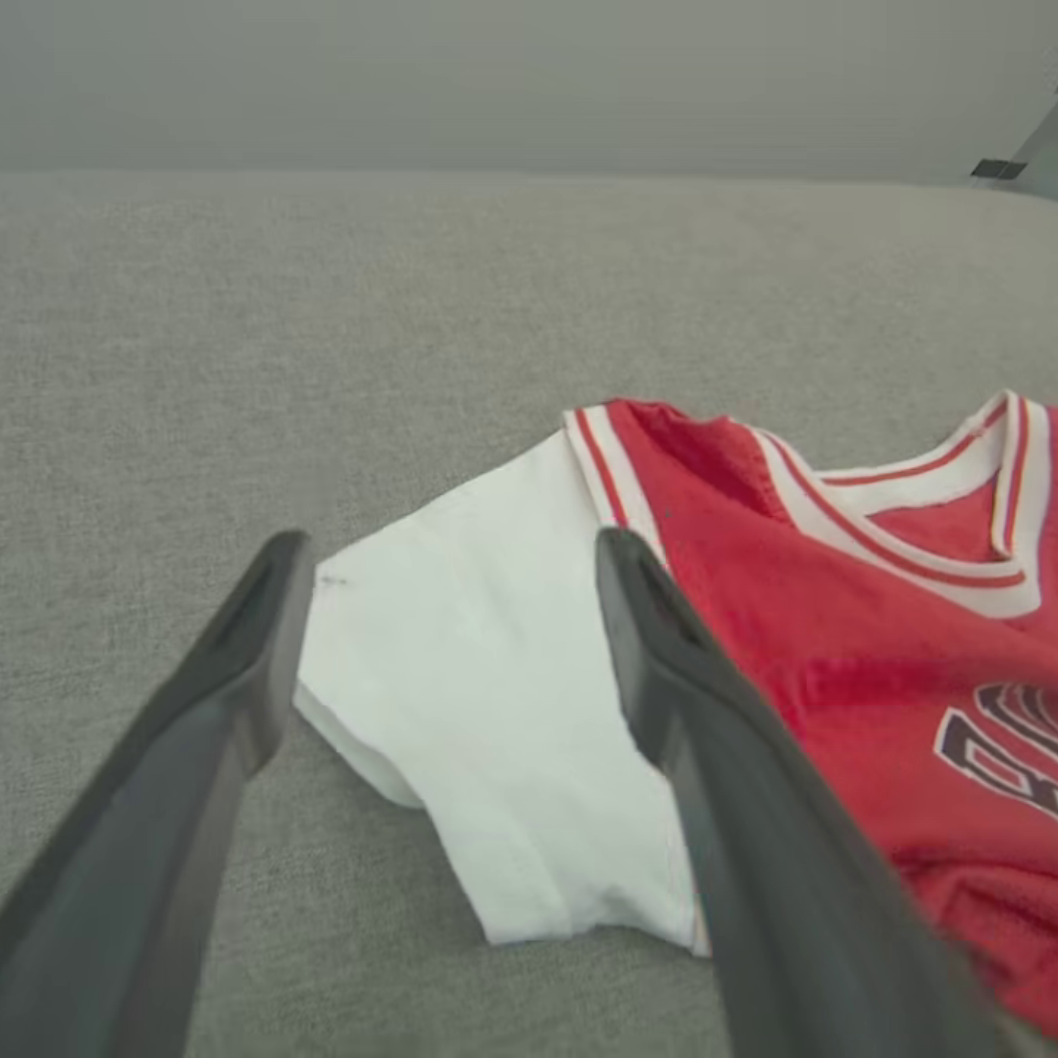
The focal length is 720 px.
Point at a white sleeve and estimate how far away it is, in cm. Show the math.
Location: (460, 700)
Edges: (418, 511), (535, 937)
Span in pixels = √((535 − 418)² + (937 − 511)²) = 442 px
Physical span ≈ 11.7 cm
Depth = focal length × physical span ÷ span in pixels = 720 × 11.7 ÷ 442 = 19.1 cm
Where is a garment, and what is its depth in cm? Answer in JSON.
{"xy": [1035, 651], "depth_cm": 20.6}
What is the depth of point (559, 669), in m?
0.20
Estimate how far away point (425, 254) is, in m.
0.31
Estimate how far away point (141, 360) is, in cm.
24.7
